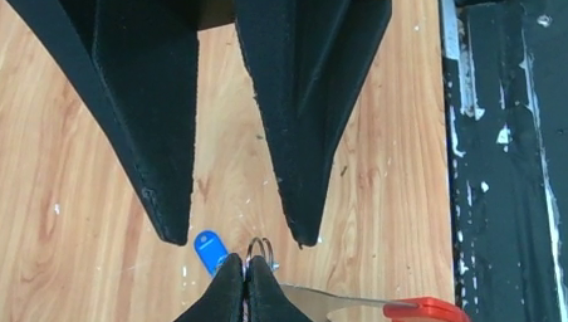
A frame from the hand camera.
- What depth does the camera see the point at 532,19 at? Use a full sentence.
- The point at 532,19 lies at roughly 461 mm from the camera.
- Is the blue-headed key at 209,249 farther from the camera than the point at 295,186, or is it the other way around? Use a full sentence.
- Of the blue-headed key at 209,249 and the point at 295,186, the one farther from the camera is the blue-headed key at 209,249.
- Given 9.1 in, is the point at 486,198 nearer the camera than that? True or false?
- False
